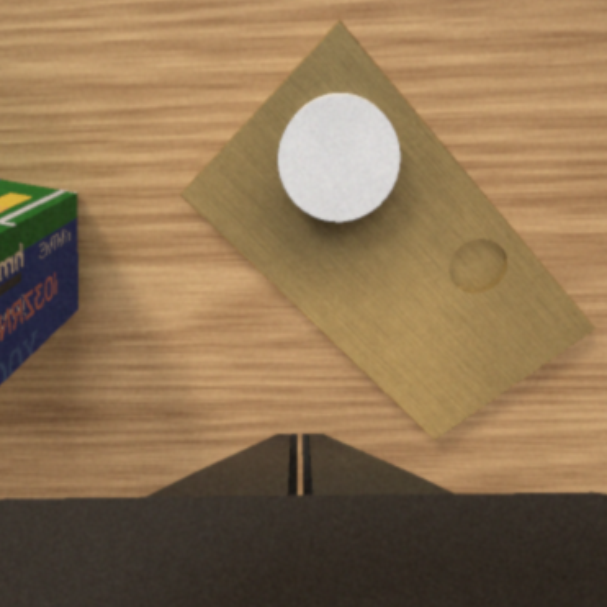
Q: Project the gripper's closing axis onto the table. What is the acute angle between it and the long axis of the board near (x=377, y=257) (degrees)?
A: 46
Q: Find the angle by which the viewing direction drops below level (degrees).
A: 67
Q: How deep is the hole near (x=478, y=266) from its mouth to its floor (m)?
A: 0.004
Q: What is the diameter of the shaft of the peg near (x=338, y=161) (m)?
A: 0.030
